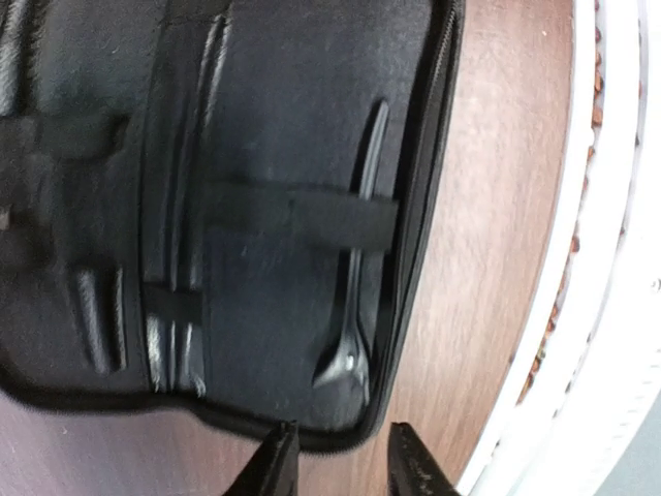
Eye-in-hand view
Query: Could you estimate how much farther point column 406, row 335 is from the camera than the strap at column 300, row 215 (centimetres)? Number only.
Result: 2.3
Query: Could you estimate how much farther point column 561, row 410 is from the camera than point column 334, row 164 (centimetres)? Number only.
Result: 3.6
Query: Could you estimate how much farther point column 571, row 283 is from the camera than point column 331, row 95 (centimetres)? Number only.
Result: 2.3
